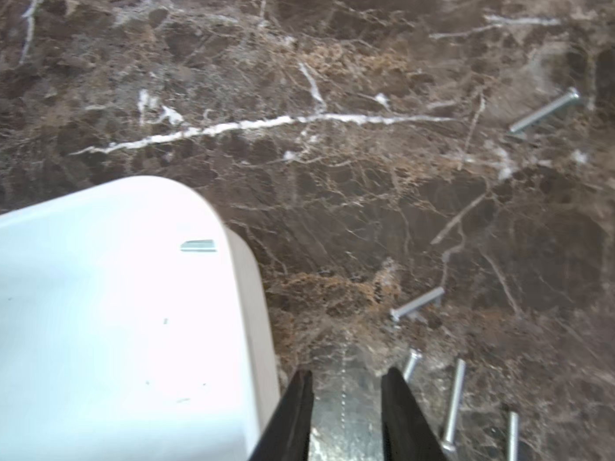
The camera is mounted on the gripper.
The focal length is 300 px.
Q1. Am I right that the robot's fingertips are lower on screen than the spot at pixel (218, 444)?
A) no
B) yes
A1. A)

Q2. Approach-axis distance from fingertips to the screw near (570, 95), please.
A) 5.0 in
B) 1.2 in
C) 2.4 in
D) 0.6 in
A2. A)

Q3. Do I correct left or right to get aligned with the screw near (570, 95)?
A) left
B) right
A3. B)

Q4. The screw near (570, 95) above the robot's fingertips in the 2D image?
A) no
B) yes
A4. B)

